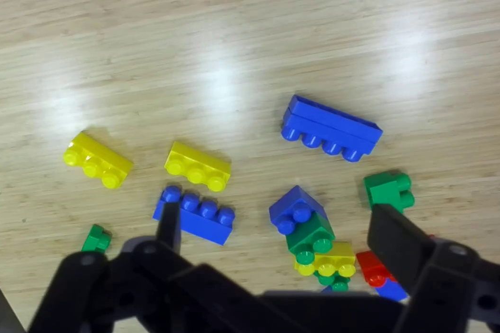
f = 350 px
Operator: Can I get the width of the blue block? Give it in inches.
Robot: Approx. 2.4 in
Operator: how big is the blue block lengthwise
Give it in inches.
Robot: Approx. 5.4 in
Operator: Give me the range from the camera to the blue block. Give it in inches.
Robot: Approx. 18.9 in
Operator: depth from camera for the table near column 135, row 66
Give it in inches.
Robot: Approx. 19.5 in
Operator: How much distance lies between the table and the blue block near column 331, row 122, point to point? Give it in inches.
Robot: Approx. 11.2 in
